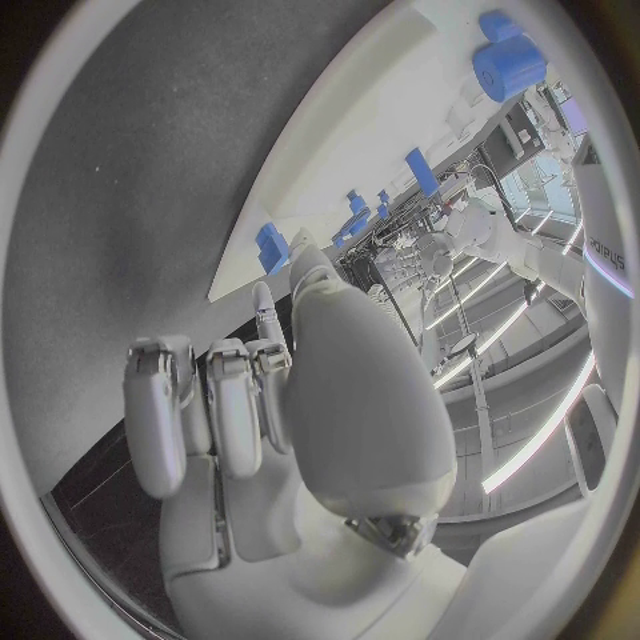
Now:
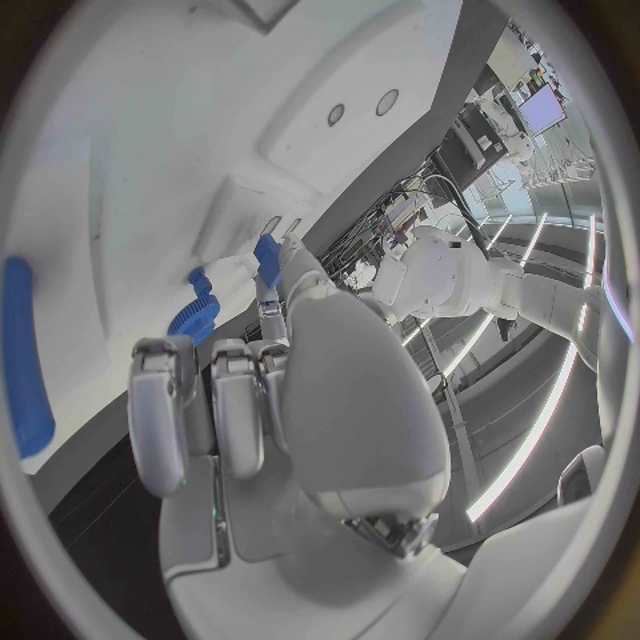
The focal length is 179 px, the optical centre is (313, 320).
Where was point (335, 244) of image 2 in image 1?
[402, 205]
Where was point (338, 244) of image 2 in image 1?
[403, 206]
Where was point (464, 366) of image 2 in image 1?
[493, 353]
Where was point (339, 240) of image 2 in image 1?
[404, 203]
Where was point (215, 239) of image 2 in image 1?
[402, 177]
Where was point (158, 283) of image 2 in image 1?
[378, 185]
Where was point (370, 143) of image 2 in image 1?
[451, 149]
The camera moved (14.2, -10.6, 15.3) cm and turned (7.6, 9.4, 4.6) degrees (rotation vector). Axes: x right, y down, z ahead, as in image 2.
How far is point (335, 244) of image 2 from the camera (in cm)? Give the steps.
Same point in image 1: (402, 205)
Lens distortion: too large to triangulate
Depth by eye ≈ 51.2 cm
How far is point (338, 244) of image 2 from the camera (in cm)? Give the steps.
Same point in image 1: (403, 206)
Lens distortion: too large to triangulate
Depth by eye ≈ 51.2 cm
